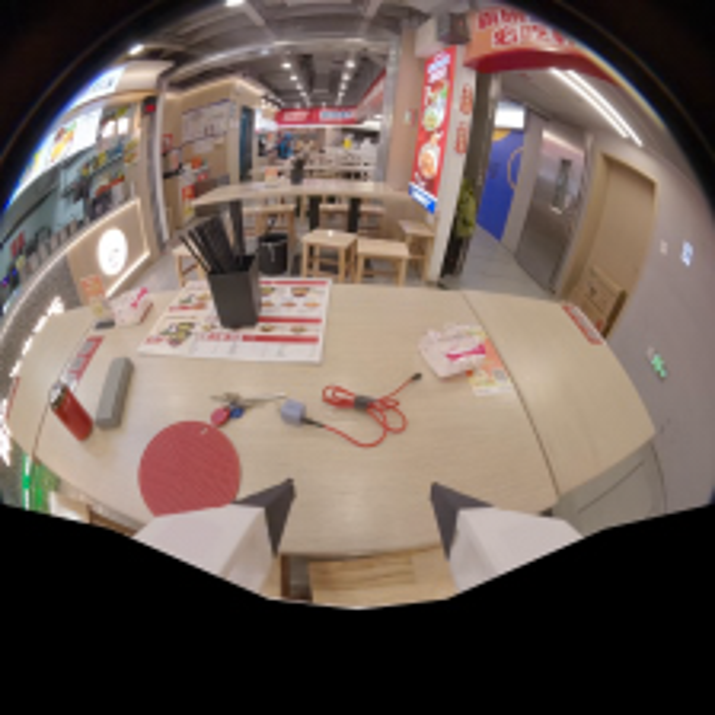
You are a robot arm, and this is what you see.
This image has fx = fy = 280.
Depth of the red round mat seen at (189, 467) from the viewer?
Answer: About 12.5 in.
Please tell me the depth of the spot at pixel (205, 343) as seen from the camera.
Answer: About 19.5 in.
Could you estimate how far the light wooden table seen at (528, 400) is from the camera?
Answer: About 18.1 in.
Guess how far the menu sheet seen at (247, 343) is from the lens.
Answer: About 19.9 in.
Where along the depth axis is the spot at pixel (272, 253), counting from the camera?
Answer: About 77.3 in.
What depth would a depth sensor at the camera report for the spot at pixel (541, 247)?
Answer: About 103.6 in.
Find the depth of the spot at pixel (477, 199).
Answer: About 76.4 in.
